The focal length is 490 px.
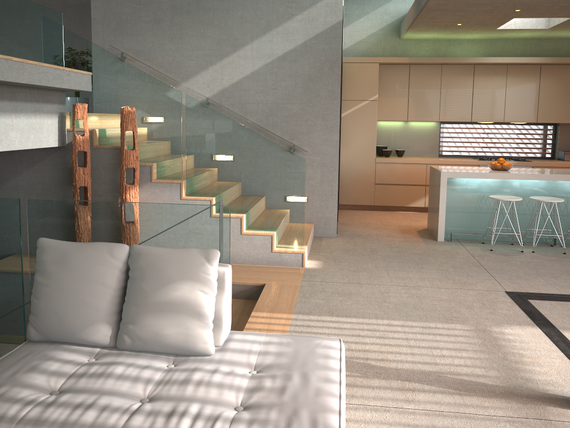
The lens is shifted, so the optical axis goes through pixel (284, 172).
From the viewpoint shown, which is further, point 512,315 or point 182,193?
point 182,193

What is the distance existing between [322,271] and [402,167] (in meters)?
3.80

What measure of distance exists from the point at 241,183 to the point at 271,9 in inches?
96.4

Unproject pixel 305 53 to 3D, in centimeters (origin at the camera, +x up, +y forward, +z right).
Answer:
(151, 624, 26)

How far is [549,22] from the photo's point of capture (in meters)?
7.41

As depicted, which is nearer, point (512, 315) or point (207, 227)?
point (207, 227)

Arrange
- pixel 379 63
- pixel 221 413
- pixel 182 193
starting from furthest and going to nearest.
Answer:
pixel 379 63 > pixel 182 193 > pixel 221 413

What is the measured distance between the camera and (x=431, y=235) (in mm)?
6616

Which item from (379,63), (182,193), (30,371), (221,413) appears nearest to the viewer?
(221,413)

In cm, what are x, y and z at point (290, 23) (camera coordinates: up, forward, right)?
(189, 622, 7)

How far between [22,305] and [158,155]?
2291 mm

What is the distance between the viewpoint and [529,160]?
27.5 feet

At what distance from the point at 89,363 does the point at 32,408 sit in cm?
39

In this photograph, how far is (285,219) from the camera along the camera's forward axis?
16.8ft

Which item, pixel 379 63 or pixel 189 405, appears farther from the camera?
pixel 379 63

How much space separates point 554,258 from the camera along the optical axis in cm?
557

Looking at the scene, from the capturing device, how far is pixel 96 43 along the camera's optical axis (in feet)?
21.5

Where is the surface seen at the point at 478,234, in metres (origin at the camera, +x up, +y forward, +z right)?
(-0.78, 6.21, 2.45)

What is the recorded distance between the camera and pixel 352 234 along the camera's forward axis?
21.6ft

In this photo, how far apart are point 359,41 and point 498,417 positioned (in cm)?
716

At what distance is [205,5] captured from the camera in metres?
6.33

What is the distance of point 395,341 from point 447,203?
3372 millimetres

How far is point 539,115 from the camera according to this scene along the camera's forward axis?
812 centimetres
